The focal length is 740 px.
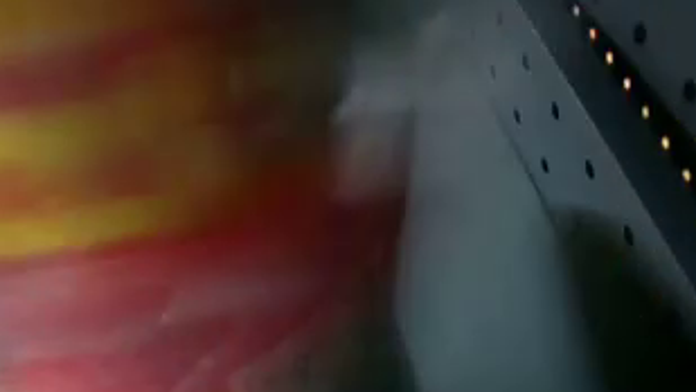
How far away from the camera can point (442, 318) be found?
242 mm

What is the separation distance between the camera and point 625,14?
228mm

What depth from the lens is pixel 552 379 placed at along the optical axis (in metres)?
0.226

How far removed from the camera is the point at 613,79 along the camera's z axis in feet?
0.763

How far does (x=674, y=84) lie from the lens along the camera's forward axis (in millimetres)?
213

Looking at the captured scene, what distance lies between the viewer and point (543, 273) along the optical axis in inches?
9.94

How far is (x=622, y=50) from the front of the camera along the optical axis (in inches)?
9.14

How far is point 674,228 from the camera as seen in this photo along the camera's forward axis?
199 millimetres
